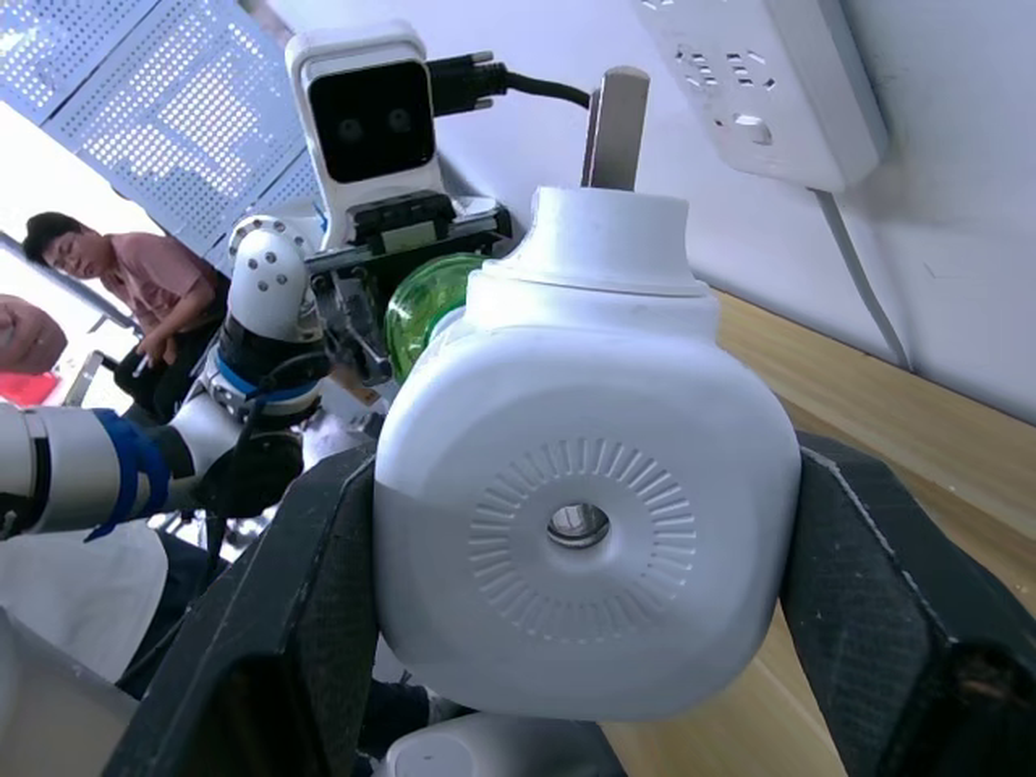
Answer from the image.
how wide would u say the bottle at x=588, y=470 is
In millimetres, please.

55 mm

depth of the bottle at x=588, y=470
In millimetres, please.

82 mm

